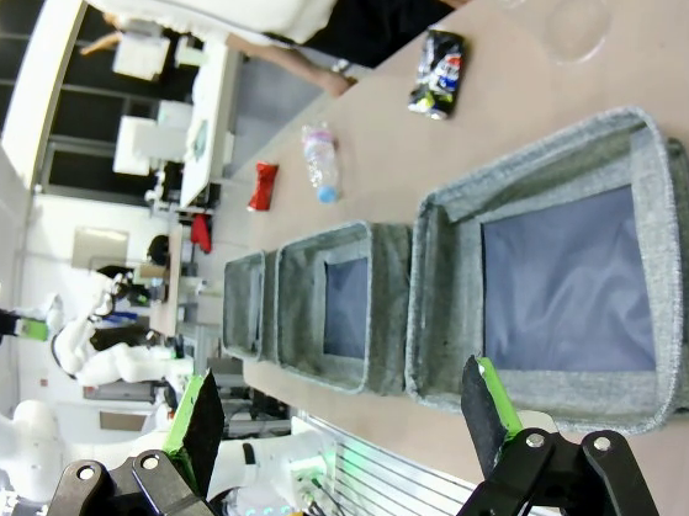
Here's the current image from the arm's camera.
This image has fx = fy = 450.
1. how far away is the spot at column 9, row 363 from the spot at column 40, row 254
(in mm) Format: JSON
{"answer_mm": 1509}
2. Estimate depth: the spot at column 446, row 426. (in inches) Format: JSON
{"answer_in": 19.8}
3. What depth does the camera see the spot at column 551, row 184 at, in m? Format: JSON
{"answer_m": 0.383}
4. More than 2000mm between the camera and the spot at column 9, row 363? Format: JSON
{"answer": true}
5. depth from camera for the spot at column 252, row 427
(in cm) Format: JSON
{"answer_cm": 256.4}
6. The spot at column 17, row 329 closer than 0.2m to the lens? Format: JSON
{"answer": false}
